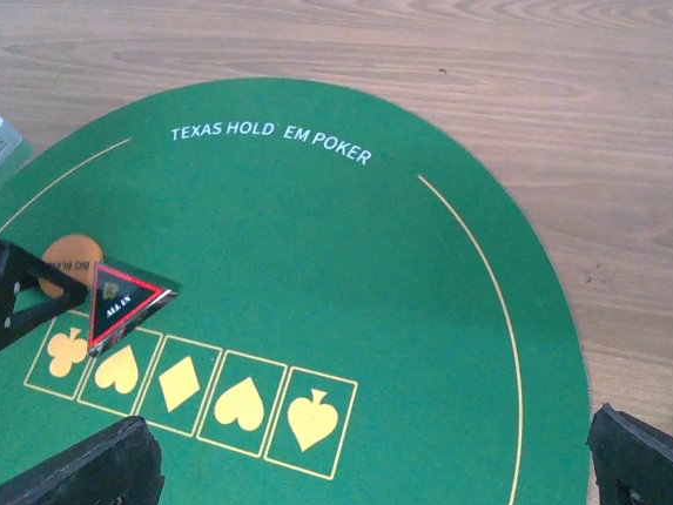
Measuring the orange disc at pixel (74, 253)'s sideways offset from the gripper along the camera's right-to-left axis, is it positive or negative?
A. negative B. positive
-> B
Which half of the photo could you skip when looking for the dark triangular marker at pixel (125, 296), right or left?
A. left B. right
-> B
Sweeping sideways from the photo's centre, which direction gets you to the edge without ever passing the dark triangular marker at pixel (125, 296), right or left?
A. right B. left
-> A
